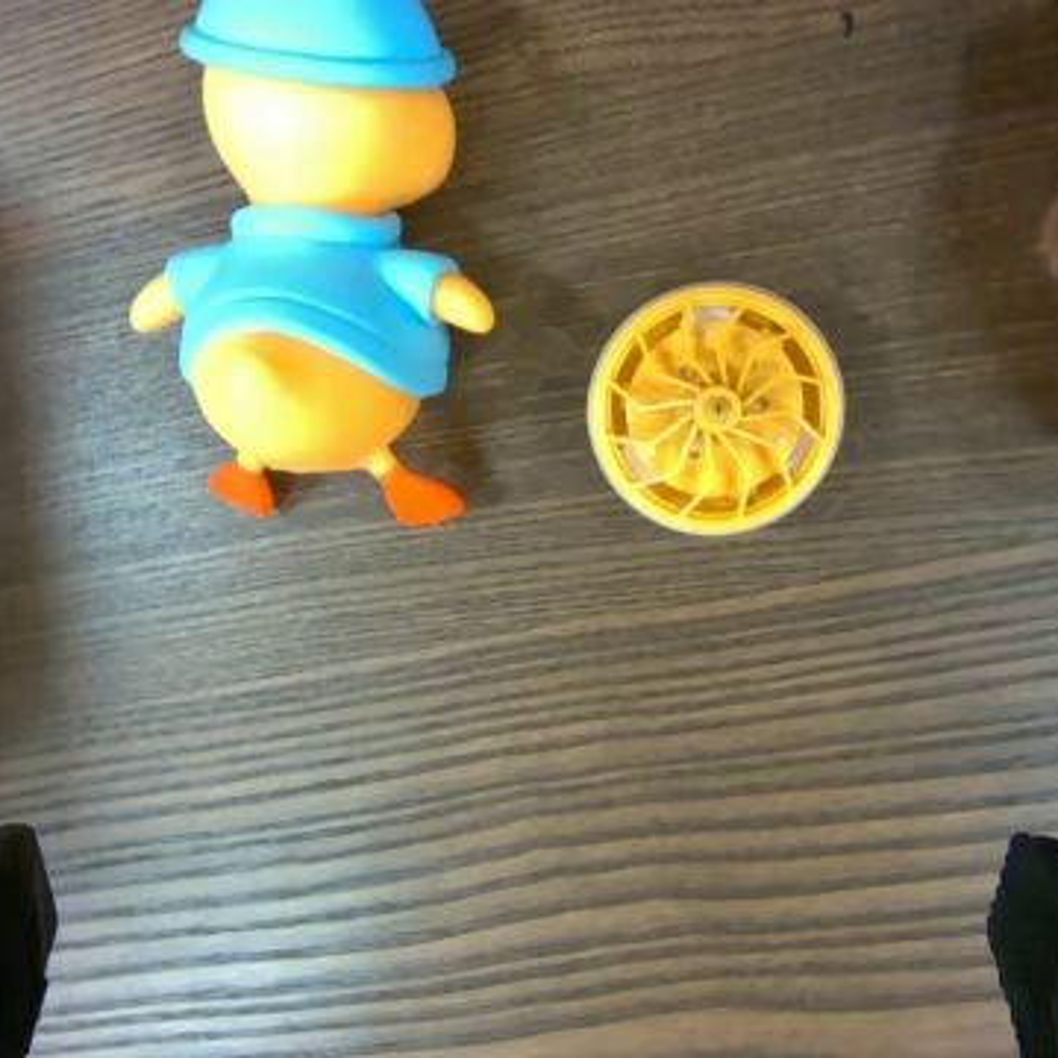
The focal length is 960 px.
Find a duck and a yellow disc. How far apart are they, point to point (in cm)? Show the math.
Duck: pixel (312, 310), depth: about 18.5 cm
Yellow disc: pixel (718, 386), depth: about 19.2 cm
Offset in the image plane: about 8.1 cm
Depth offset = 19.2 - 18.5 = 0.7 cm
Total distance = sqrt(offset in the image plane^2 + depth offset^2) = sqrt(8.1^2 + 0.7^2) = 8.1 cm
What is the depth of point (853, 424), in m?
0.215
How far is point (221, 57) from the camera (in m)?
0.180
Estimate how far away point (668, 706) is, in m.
0.229
